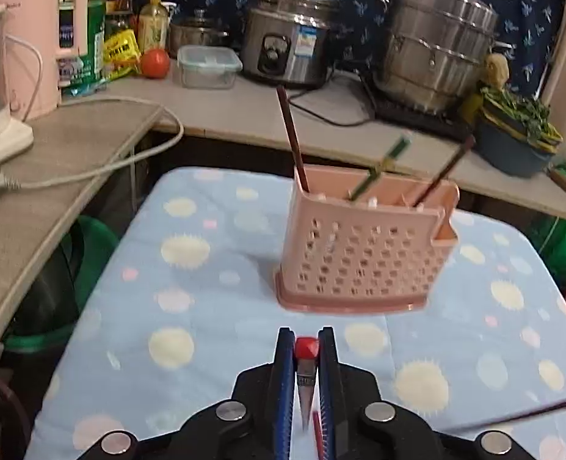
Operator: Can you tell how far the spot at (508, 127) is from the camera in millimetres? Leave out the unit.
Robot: 730
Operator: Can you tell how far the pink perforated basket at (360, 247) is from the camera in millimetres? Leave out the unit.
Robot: 360
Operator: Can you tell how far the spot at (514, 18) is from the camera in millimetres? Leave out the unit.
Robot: 915
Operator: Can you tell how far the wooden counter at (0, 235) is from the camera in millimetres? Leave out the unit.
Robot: 323
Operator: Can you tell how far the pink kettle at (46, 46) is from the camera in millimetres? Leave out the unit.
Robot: 496
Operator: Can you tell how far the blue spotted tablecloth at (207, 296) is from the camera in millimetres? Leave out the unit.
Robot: 406
